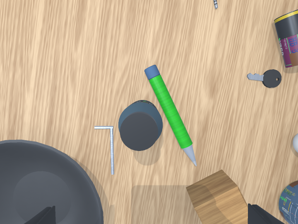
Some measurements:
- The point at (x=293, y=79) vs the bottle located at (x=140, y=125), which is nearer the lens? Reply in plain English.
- Comparing how far the point at (x=293, y=79) and the bottle located at (x=140, y=125) are from the camera, the nearer is the bottle located at (x=140, y=125).
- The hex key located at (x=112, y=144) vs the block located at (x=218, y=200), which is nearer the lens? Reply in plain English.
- Comparing how far the hex key located at (x=112, y=144) and the block located at (x=218, y=200) are from the camera, the nearer is the block.
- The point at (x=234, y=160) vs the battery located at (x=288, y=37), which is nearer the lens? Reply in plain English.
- Comparing how far the point at (x=234, y=160) and the battery located at (x=288, y=37) are from the camera, the nearer is the battery located at (x=288, y=37).
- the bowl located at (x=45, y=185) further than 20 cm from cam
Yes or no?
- yes
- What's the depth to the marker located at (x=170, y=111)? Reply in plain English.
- The depth of the marker located at (x=170, y=111) is 26.4 cm.
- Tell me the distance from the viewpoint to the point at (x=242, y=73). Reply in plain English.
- Looking through the camera, the point at (x=242, y=73) is about 27.7 cm away.
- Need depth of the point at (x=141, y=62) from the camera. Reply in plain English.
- Along the camera's viewing axis, the point at (x=141, y=62) is 27.5 cm out.
